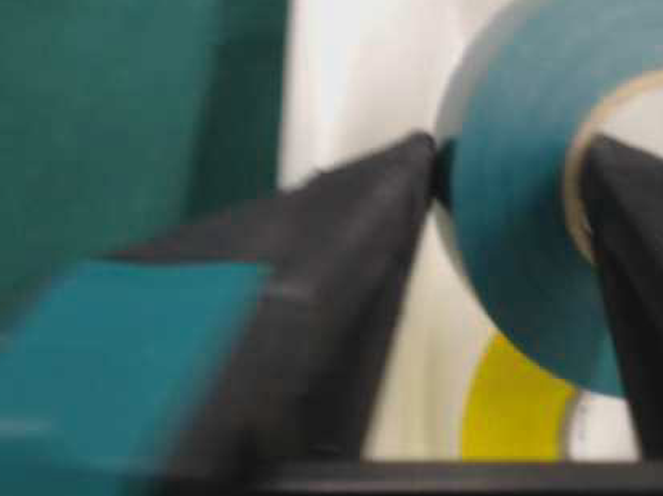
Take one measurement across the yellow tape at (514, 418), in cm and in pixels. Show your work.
Real span: about 1.9 cm
Opposite edges: (469, 394), (567, 412)
Apparent span = sqrt((567 - 469)^2 + (412 - 394)^2) = 100 px
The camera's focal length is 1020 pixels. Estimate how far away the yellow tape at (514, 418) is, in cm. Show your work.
Distance from the camera = focal length * real span / apparent span = 1020 * 1.9 / 100 = 19.4 cm
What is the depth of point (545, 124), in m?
0.142
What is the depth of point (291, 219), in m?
0.116
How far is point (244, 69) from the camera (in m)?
0.240
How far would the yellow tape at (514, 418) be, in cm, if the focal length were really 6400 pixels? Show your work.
Distance from the camera = focal length * real span / apparent span = 6400 * 1.9 / 100 = 121.6 cm
